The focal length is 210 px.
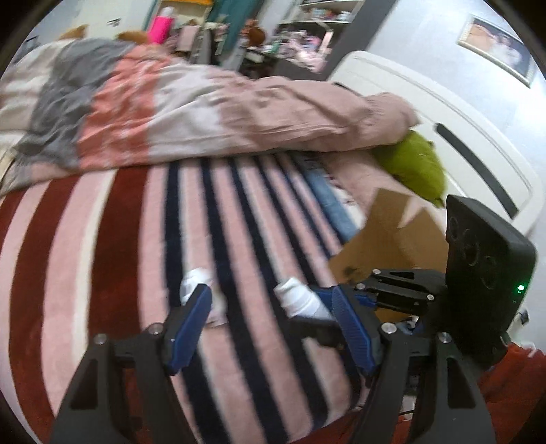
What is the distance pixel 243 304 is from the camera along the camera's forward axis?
263 mm

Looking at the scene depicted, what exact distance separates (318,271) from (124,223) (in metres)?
0.33

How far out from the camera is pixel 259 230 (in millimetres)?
361

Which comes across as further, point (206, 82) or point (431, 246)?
point (206, 82)

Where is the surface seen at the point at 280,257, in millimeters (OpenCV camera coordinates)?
(14, 42, 341)

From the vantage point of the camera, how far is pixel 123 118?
0.921 feet

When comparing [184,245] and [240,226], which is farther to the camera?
[240,226]

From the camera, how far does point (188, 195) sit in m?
0.35

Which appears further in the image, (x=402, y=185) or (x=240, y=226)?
(x=402, y=185)

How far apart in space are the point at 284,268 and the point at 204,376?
201mm

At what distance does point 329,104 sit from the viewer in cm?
46.8

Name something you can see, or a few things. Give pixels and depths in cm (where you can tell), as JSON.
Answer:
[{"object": "white tape dispenser", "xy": [196, 275], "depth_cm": 25.0}, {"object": "white headboard", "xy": [444, 112]}, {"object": "cardboard box", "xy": [392, 245], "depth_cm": 23.3}, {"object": "rumpled duvet", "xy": [205, 112], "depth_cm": 37.3}, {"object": "green pillow", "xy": [416, 167], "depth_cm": 58.9}]

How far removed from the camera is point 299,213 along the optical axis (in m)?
0.44

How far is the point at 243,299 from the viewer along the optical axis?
268 millimetres

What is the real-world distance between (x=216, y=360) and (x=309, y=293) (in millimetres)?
141

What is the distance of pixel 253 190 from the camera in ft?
1.42

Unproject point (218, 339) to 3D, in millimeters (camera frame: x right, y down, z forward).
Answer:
(-63, 128, 219)

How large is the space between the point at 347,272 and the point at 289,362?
0.17 metres
